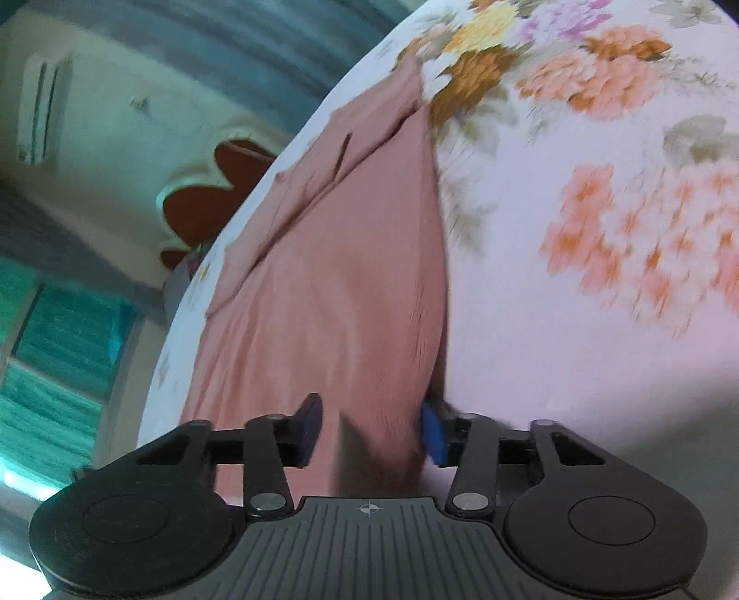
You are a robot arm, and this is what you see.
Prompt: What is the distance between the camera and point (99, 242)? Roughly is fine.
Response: 6 ft

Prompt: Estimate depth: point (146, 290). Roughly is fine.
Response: 7 ft

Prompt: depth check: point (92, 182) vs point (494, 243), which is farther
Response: Point (92, 182)

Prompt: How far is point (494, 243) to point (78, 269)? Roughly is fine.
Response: 9 ft

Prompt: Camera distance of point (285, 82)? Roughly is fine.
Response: 4 ft

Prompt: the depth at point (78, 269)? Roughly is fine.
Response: 6 ft

